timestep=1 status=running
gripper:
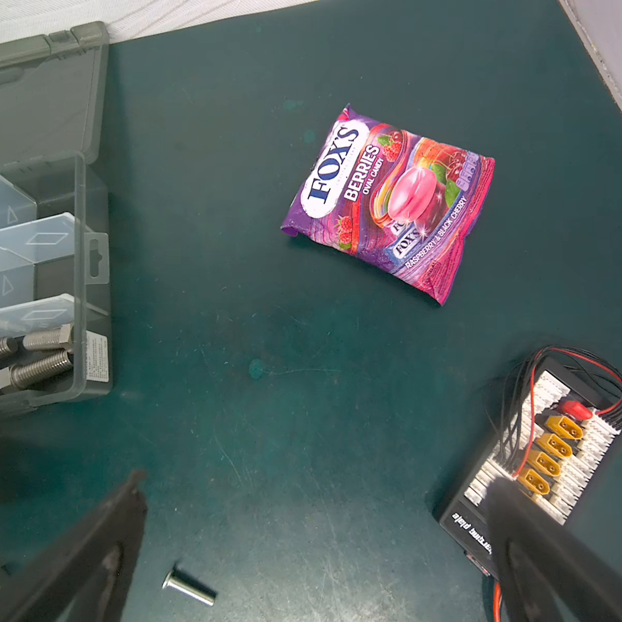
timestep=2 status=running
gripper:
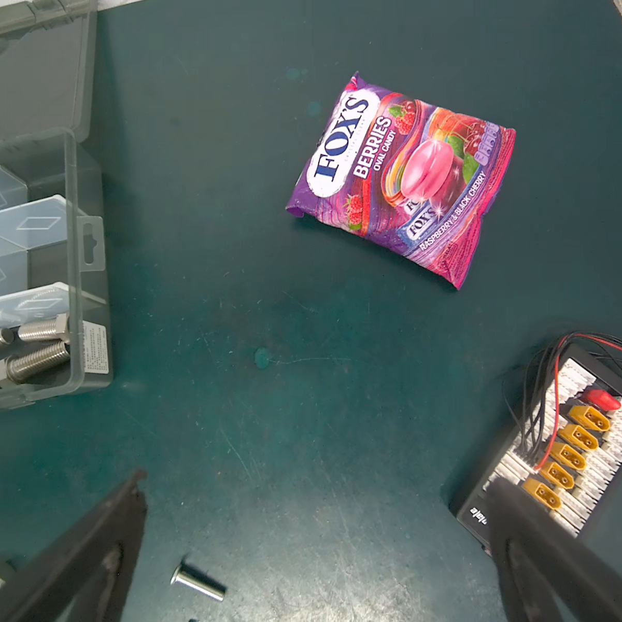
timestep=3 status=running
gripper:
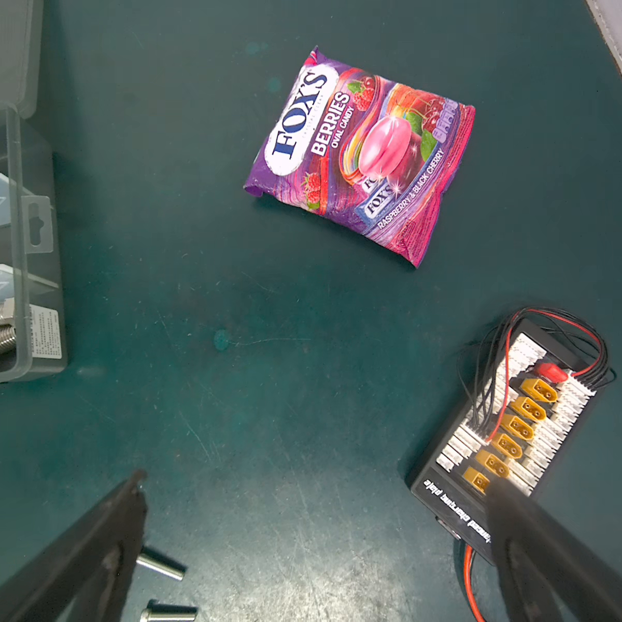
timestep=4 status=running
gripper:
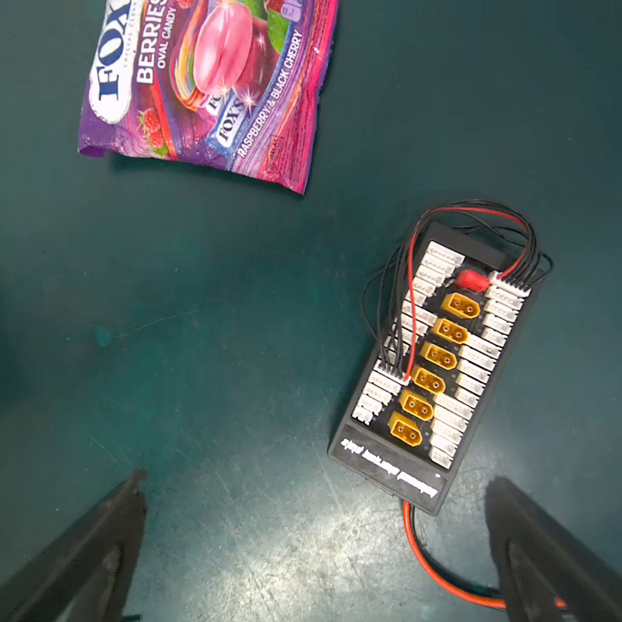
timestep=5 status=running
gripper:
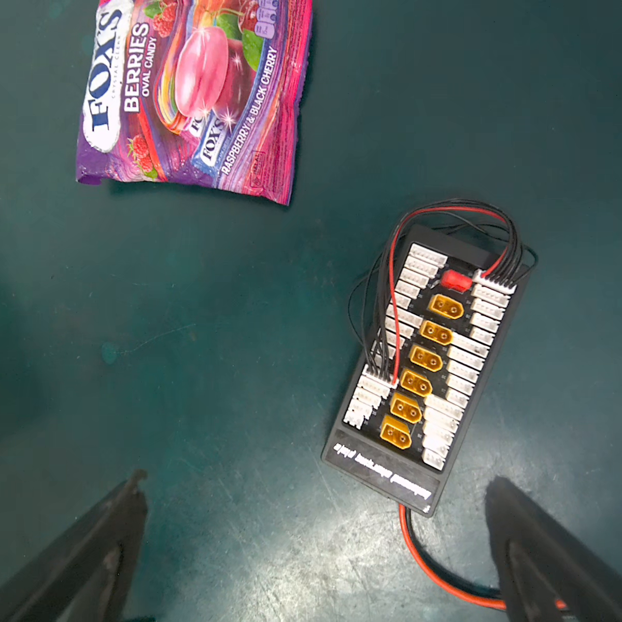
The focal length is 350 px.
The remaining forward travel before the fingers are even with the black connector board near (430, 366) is 9.0 centimeters.
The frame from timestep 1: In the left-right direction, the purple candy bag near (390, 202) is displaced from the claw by 6.6 centimeters to the right.
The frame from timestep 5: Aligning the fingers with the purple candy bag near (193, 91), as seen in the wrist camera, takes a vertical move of 9.8 centimeters up.
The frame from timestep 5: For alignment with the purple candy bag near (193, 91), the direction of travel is left.
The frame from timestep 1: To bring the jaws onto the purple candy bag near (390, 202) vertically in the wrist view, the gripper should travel 2.6 centimeters up.
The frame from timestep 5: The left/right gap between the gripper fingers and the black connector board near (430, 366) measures 6.4 centimeters to the right.
